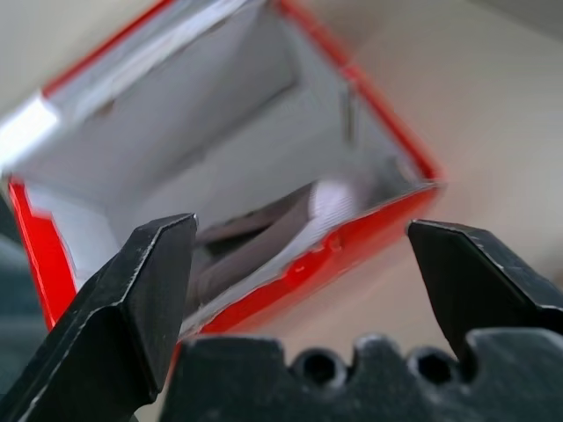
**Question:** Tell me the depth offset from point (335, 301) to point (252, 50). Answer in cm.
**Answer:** 3.2 cm.

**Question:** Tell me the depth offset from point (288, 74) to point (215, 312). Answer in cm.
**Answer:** -8.2 cm.

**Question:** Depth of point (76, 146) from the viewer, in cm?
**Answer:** 21.5 cm.

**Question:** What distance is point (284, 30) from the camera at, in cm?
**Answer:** 21.4 cm.

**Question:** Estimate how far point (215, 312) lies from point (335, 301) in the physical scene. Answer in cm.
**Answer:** 6.5 cm.

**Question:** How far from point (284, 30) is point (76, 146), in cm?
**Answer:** 14.9 cm.

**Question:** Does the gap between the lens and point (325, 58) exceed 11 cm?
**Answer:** Yes.

